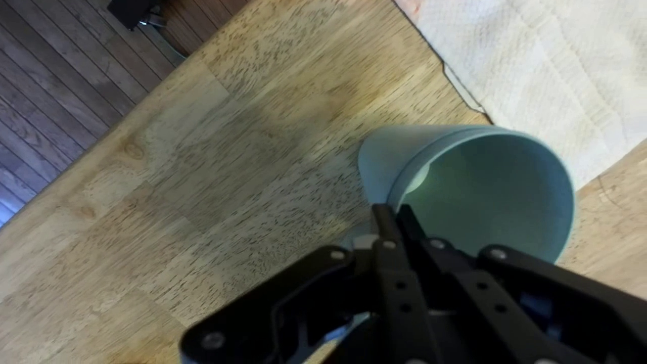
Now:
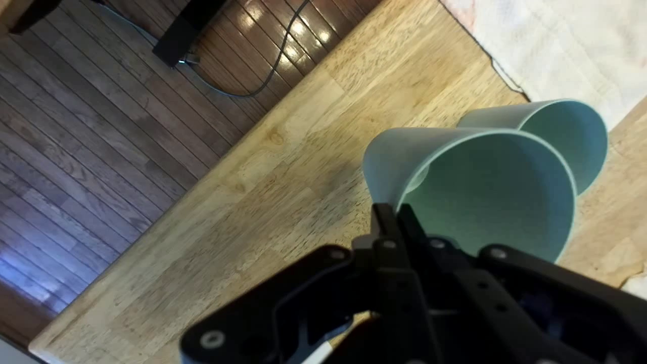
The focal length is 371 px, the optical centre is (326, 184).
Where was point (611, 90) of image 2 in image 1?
[609, 118]
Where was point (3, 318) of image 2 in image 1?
out of view
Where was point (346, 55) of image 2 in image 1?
[232, 42]
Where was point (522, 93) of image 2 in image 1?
[484, 114]
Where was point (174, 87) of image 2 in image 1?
[138, 51]
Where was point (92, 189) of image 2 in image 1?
[48, 157]
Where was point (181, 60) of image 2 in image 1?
[142, 22]
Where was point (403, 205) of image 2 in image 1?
on the gripper
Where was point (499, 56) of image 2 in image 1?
[454, 60]
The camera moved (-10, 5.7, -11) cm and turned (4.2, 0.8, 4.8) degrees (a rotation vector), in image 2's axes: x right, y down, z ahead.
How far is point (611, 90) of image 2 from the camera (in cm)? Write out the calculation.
Match in image 1: (609, 118)
Lens distortion: small
Without the rotation = (609, 118) rotated by (-4.2, -0.8, -4.8) degrees = (592, 124)
Parallax in y = 124 − 90 = 34 px
Pixels from centre = 124 − 184 = -60 px
Depth = (focal length × move down − pixels from centre × move ahead) ÷ parallax = (371 × 5.7 − (-60) × (-11)) ÷ 34 = (2114.7 − 660) ÷ 34 = 1454.7 ÷ 34 = 42.8 cm
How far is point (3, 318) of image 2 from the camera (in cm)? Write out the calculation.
Match in image 1: out of view, so can't triangulate
Estimated depth ≈ 141.3 cm
